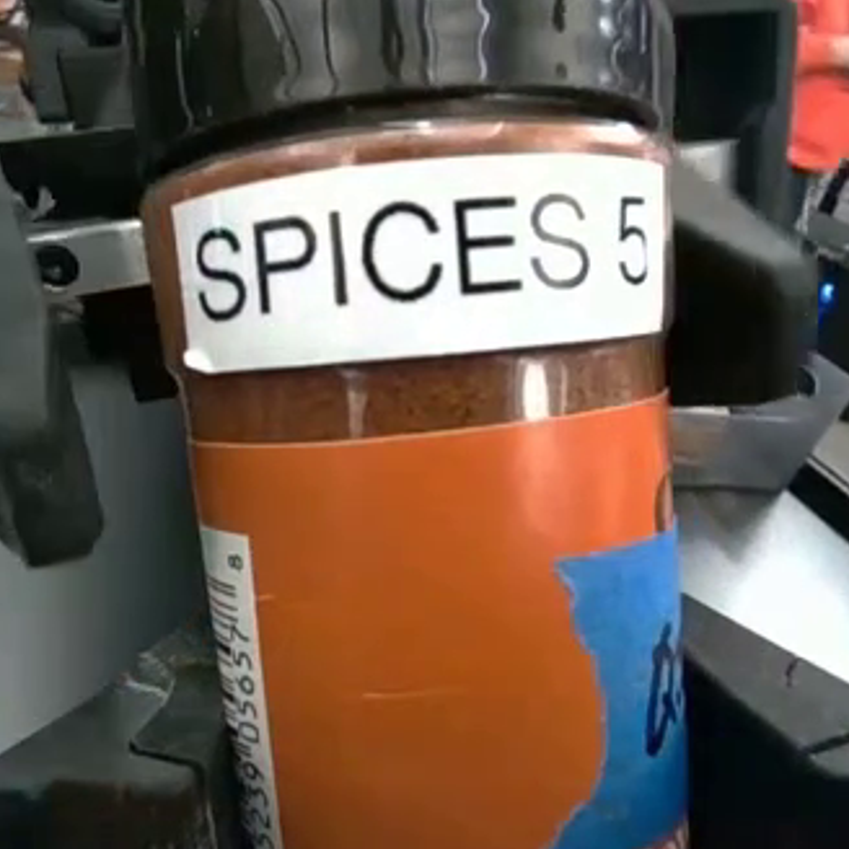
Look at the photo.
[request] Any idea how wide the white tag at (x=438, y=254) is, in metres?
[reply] Roughly 0.012 m.
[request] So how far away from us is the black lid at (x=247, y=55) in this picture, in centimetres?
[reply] The depth is 5.6 cm.
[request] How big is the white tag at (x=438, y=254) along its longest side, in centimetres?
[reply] Around 3.7 cm long.
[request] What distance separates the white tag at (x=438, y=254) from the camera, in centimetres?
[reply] Depth: 5.4 cm.
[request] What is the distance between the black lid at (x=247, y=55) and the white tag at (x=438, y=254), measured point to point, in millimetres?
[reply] Just about 19 mm.
